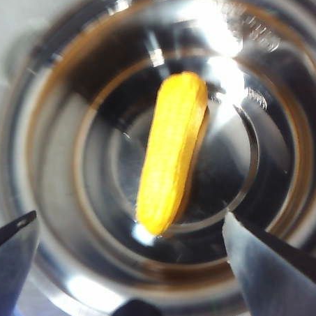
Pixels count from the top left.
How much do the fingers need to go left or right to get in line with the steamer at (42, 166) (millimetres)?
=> 68 millimetres to the left
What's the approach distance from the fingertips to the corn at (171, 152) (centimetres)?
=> 10.8 centimetres
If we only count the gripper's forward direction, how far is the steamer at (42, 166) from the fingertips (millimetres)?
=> 107 millimetres
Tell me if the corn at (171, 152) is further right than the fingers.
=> Yes
